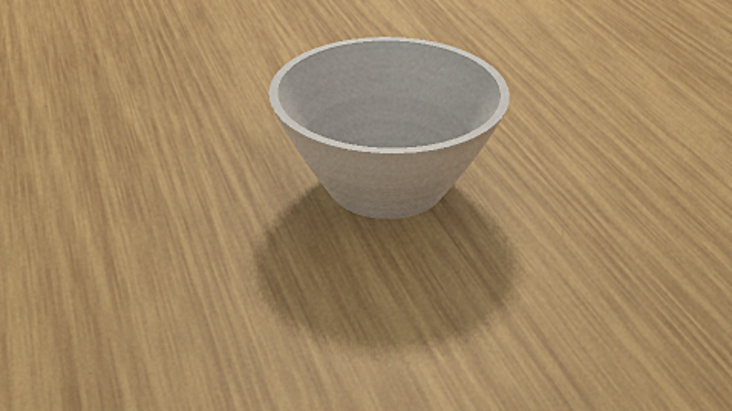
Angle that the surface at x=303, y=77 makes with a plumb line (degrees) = 22
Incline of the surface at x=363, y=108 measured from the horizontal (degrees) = 62
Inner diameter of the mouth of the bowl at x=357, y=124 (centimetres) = 7
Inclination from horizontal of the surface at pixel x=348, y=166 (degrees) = 66
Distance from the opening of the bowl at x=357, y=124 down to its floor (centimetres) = 3
